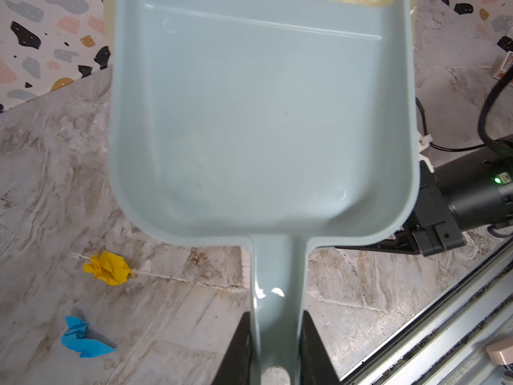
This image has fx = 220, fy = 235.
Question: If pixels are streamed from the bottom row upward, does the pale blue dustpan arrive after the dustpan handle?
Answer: yes

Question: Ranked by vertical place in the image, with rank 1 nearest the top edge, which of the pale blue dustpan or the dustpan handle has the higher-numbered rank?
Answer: the dustpan handle

